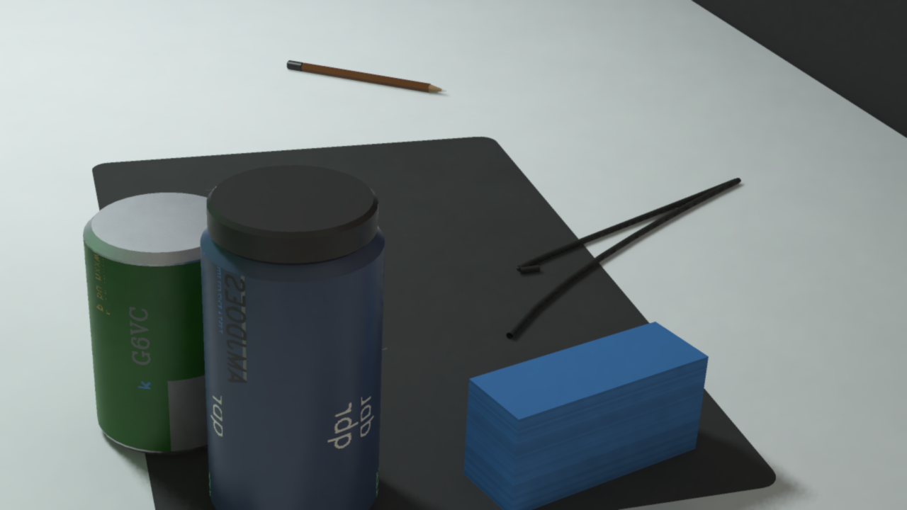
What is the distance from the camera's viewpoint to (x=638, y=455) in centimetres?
69.9

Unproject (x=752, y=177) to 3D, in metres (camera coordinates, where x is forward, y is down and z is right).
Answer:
(1.040, -0.056, 0.217)

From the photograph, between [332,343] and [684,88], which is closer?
[332,343]

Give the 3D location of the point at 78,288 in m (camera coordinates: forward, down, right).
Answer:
(0.844, 0.020, -0.221)

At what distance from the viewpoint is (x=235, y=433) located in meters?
0.617

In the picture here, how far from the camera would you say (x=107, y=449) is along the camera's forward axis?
699mm

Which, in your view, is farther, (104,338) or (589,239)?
(589,239)

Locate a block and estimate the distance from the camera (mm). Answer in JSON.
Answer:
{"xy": [582, 416], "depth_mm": 664}

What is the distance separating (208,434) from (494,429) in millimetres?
130

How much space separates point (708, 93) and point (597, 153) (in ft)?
0.583

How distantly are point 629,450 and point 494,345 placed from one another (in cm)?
13.6

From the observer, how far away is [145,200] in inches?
27.40

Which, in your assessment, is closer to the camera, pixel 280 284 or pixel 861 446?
pixel 280 284

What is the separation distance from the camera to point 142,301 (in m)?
0.654

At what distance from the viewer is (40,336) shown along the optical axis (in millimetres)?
793

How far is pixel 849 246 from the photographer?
944 mm

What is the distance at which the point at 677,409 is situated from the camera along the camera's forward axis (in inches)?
27.61

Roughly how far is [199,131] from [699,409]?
1.659 ft
